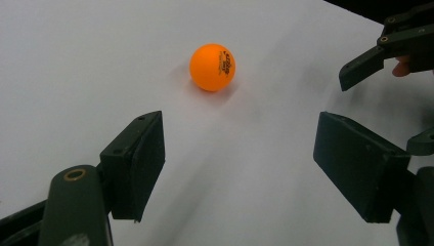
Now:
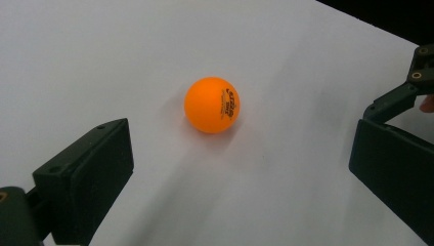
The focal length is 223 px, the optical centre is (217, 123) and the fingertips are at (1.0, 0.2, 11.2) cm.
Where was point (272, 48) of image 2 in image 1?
[268, 32]
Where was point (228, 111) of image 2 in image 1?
[225, 68]
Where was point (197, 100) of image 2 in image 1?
[199, 63]
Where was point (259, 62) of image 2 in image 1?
[255, 42]
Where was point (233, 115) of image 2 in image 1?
[229, 73]
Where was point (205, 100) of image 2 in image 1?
[206, 61]
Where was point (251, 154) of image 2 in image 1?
[245, 110]
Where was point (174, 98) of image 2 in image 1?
[181, 66]
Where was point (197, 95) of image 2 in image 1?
[199, 58]
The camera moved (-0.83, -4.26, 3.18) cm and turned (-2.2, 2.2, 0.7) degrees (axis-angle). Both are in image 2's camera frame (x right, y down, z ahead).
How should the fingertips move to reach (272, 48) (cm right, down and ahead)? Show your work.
Same point in image 1: (268, 32)
Lens distortion: small
With the camera's turn undone = (268, 32) rotated by (2.2, -2.2, -0.7) degrees = (259, 22)
Parallax in y = 22 - 48 = -26 px
Pixels from centre = 22 - 123 = -101 px
Depth = (focal length × move down - pixels from centre × move ahead) / parallax = (223 × (-4.26) - (-101) × 3.18) / (-26) = (-949.98 - (-321.18)) / (-26) = -628.8 / (-26) = 24.2 cm
Right of the camera = (x - centre x) × depth / focal length = (272 - 217) × 24.2 / 223 = 6.0 cm
Down from the camera = (y - centre y) × depth / focal length = (48 - 123) × 24.2 / 223 = -8.1 cm
From the fingertips = (right, down, depth) - fingertips = (6.0, -8.1, 24.2) - (1.0, 0.2, 11.2) = (5.0, -8.3, 13.0) cm
Would the fingertips close on that exact spot? no
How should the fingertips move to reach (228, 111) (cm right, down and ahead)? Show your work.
Same point in image 1: (225, 68)
Lens distortion: small
With the camera's turn undone = (225, 68) rotated by (2.2, -2.2, -0.7) degrees = (216, 59)
Parallax in y = 59 - 111 = -52 px
Pixels from centre = 59 - 123 = -64 px
Depth = (focal length × move down - pixels from centre × move ahead) / parallax = (223 × (-4.26) - (-64) × 3.18) / (-52) = (-949.98 - (-203.52)) / (-52) = -746.46 / (-52) = 14.4 cm
Right of the camera = (x - centre x) × depth / focal length = (228 - 217) × 14.4 / 223 = 0.7 cm
Down from the camera = (y - centre y) × depth / focal length = (111 - 123) × 14.4 / 223 = -0.8 cm
From the fingertips = (right, down, depth) - fingertips = (0.7, -0.8, 14.4) - (1.0, 0.2, 11.2) = (-0.3, -1.0, 3.2) cm
Would the fingertips close on that exact spot? no
